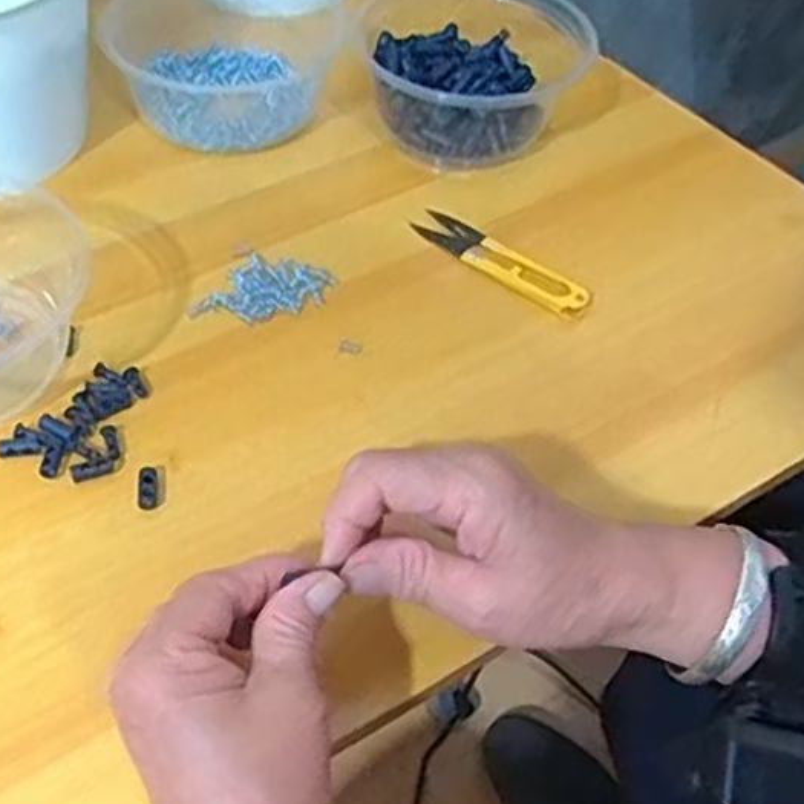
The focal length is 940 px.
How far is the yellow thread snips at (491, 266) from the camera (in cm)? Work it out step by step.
Edge pixels: (412, 221), (580, 314)
Real size ≈ 10.0 cm
Apparent size = √((580 - 412)² + (314 - 221)²) = 192 px
Distance from the camera = focal length · real size / apparent size = 940 · 10.0 / 192 = 49.0 cm
